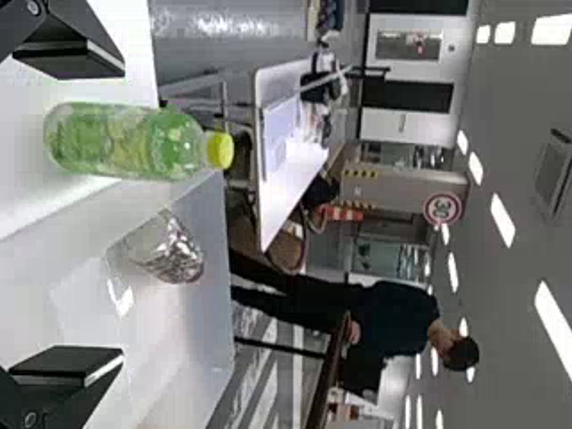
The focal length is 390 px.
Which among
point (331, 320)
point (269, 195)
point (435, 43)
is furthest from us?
point (435, 43)

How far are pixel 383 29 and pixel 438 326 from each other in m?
8.179

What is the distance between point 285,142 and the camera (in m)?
1.399

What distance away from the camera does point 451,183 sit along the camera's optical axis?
7.684 metres

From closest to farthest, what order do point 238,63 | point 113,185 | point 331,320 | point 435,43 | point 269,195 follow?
point 113,185 < point 269,195 < point 331,320 < point 238,63 < point 435,43

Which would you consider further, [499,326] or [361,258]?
[361,258]

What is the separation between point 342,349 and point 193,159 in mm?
1811

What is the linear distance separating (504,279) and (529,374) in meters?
1.319

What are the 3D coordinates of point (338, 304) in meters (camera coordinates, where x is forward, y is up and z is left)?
(2.197, -0.516, -0.303)

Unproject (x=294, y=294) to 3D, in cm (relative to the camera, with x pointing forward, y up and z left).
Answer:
(229.6, -47.2, -5.1)

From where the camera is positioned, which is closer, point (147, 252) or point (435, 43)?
point (147, 252)

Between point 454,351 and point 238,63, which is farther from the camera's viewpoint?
point 238,63

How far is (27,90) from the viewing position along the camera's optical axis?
31.7 cm

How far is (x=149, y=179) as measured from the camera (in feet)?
1.112

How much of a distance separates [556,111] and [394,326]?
324.2 centimetres

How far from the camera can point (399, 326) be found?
7.032 feet

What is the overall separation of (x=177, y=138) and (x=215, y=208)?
0.194 metres

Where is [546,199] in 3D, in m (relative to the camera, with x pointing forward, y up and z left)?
(3.811, 0.156, -2.679)

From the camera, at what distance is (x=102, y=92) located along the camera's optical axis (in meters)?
0.395

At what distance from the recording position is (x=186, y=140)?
1.042ft

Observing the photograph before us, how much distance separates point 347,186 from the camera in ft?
27.789

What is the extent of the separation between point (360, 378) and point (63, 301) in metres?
1.837

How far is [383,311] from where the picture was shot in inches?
84.93
